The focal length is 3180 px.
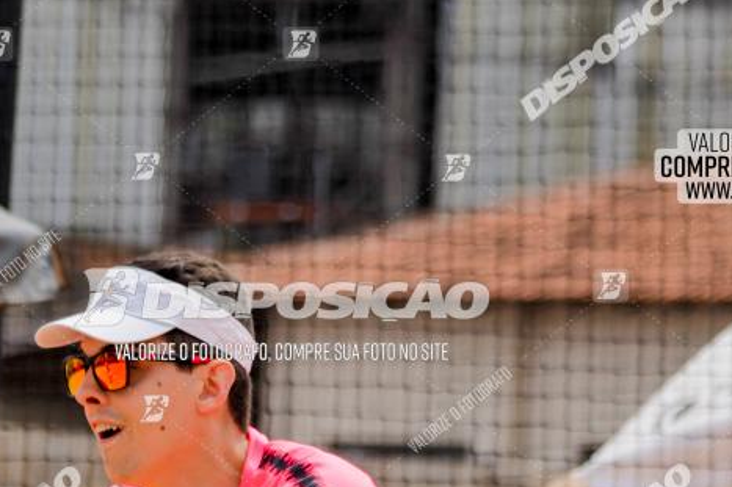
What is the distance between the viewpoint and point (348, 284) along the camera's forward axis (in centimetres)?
1014

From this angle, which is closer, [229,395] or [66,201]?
[229,395]

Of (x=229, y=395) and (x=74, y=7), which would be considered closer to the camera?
(x=229, y=395)

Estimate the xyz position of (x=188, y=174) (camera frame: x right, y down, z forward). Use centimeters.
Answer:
(-75, -29, 1342)

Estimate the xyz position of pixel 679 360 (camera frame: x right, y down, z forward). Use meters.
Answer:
(1.02, 0.38, 10.40)

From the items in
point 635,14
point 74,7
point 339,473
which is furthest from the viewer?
point 74,7

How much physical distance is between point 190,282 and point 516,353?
19.8 ft

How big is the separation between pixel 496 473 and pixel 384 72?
181cm

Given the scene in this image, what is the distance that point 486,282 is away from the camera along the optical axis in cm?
1085

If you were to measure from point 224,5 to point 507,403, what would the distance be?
225 cm

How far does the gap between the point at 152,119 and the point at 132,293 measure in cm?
761

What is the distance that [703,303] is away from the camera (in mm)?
10140

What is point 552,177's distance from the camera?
11.4 meters

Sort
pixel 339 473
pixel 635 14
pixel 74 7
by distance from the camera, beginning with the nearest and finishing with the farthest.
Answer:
1. pixel 339 473
2. pixel 635 14
3. pixel 74 7

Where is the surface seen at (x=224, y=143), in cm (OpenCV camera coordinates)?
(-59, -42, 1330)

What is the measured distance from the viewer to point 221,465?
4.82 metres

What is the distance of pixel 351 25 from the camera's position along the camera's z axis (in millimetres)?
12591

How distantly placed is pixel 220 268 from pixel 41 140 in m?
6.74

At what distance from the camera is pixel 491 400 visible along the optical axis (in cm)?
1102

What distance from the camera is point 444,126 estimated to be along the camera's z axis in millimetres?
12205

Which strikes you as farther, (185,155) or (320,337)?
(185,155)

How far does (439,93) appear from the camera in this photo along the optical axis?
12.2 meters

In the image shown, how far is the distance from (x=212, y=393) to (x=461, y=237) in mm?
5969
